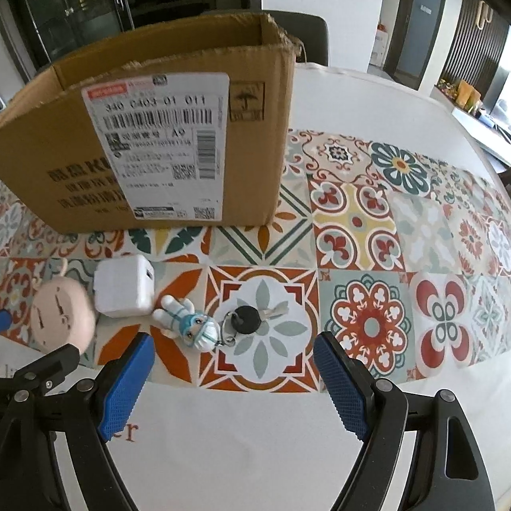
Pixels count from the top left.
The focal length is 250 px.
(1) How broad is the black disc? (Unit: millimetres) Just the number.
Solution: 21
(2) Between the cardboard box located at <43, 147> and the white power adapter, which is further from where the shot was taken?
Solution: white power adapter
